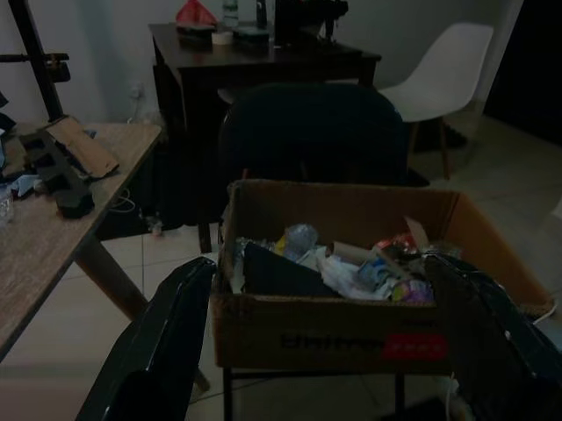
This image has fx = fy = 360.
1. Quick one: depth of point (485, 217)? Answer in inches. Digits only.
26.6
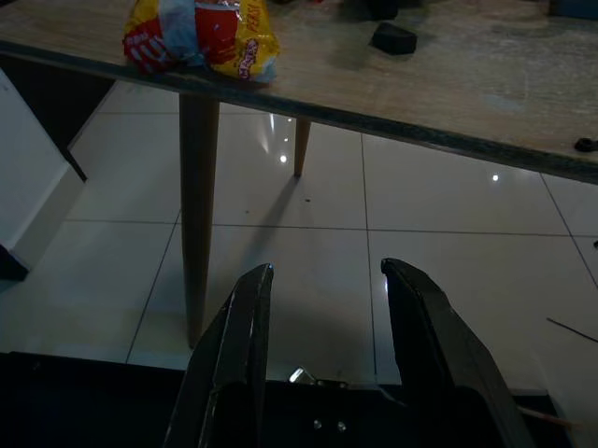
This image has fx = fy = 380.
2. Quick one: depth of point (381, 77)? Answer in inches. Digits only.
9.9
